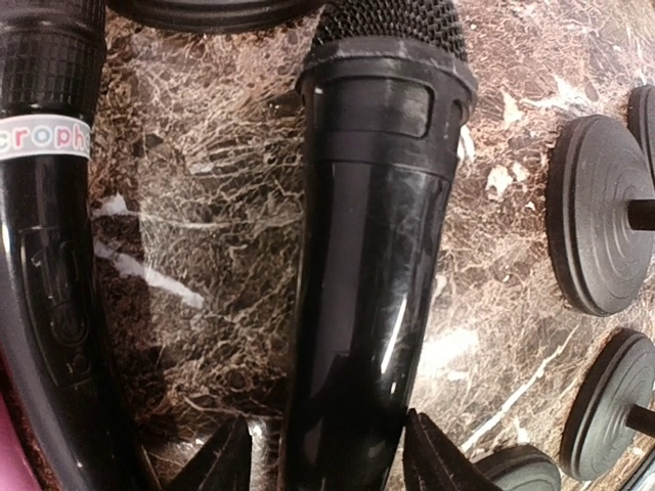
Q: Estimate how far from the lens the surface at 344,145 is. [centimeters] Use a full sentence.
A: The camera sees the surface at 344,145 at a depth of 7.5 cm.
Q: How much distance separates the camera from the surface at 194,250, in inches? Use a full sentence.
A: Seen from the camera, the surface at 194,250 lies at a depth of 4.1 in.
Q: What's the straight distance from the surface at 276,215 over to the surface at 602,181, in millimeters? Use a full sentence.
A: distance from the surface at 276,215 to the surface at 602,181 is roughly 152 mm
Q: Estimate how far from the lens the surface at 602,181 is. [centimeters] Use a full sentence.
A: From where the picture was taken, the surface at 602,181 is about 12.9 cm away.
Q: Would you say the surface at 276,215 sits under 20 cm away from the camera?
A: yes
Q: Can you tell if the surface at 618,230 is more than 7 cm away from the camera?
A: yes
